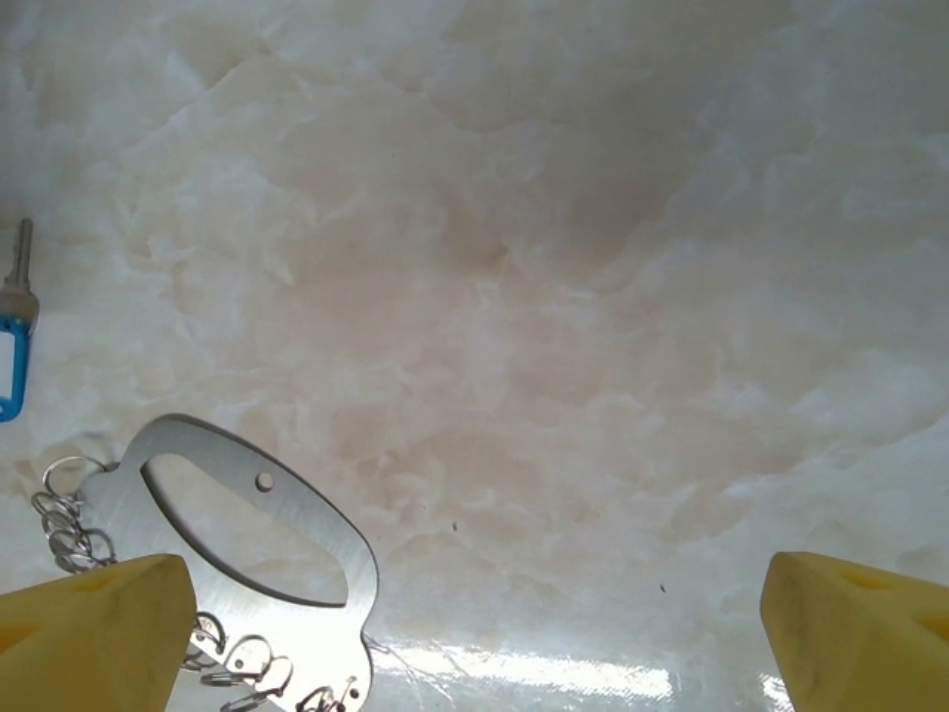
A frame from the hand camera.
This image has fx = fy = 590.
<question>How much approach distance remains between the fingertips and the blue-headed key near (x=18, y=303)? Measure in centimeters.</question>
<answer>18.0 cm in the pointing direction.</answer>
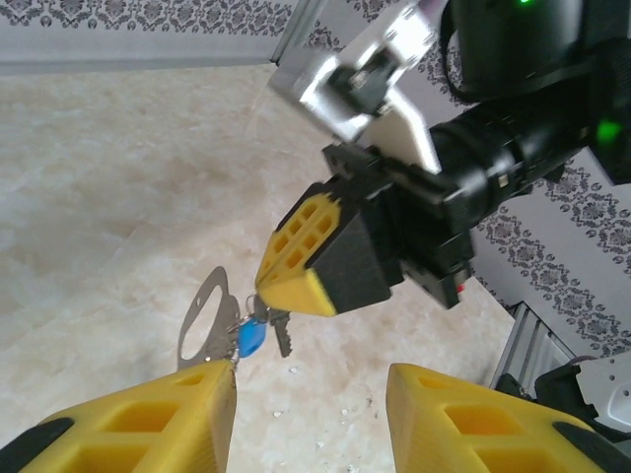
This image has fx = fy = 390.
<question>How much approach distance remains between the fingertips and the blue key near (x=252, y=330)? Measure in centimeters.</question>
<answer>10.9 cm in the pointing direction.</answer>
